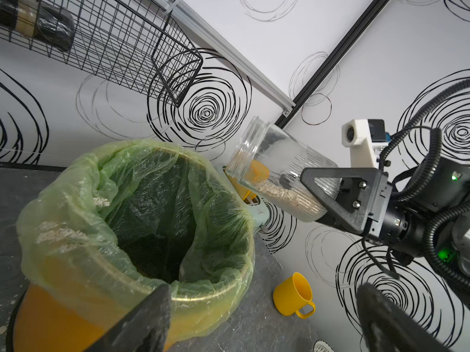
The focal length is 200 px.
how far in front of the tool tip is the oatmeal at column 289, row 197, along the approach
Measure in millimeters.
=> ~127 millimeters
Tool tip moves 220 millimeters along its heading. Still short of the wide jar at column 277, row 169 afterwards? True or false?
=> false
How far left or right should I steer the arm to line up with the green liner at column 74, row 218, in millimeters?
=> left: 151 millimeters
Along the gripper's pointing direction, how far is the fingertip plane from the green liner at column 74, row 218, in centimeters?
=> ~6 centimeters
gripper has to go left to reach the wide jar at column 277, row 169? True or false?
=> false
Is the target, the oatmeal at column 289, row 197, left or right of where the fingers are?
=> right
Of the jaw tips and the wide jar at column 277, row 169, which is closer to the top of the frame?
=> the wide jar at column 277, row 169
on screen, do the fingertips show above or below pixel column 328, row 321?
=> above
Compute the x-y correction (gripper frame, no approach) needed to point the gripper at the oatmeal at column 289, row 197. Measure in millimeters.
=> right: 29 millimeters, down: 32 millimeters
